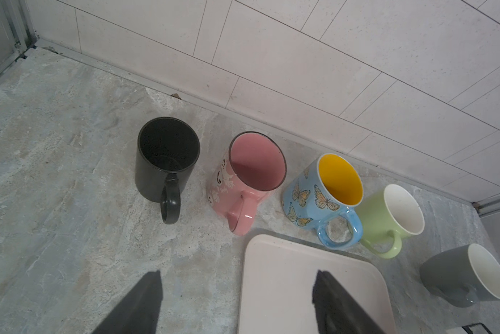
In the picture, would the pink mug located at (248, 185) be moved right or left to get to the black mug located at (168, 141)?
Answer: left
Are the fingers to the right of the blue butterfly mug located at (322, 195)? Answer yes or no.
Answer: no
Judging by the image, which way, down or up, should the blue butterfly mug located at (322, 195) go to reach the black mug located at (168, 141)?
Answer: up
